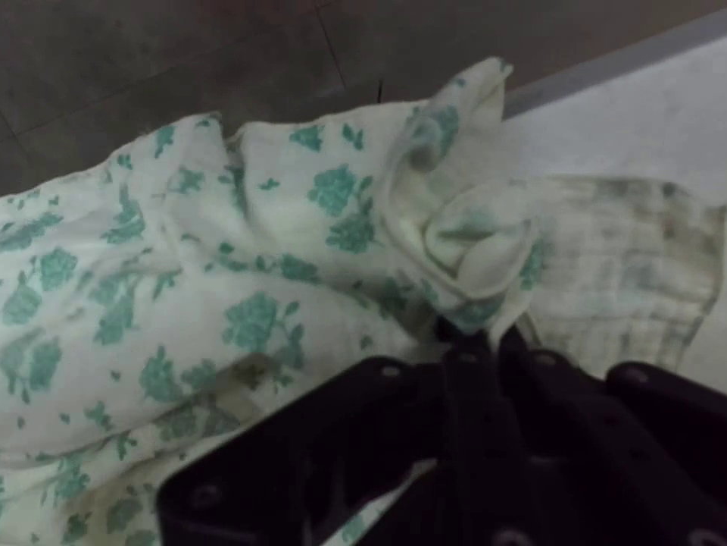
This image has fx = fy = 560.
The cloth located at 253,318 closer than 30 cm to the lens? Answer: yep
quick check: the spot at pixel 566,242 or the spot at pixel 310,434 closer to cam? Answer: the spot at pixel 310,434
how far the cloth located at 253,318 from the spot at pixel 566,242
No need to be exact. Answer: 10 cm
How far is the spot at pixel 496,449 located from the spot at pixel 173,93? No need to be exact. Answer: 107 cm
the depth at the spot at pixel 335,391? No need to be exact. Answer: 11 cm
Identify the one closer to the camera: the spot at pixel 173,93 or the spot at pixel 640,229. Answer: the spot at pixel 640,229
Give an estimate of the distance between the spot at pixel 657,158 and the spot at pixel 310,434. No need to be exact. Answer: 13 cm
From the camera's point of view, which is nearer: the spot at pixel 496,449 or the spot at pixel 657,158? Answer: the spot at pixel 496,449
